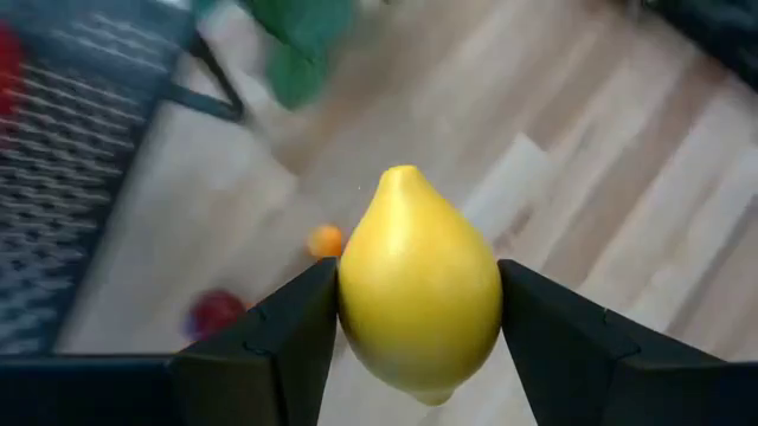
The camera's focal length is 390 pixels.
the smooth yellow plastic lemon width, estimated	0.044 m.
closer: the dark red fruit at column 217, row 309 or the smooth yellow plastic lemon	The smooth yellow plastic lemon.
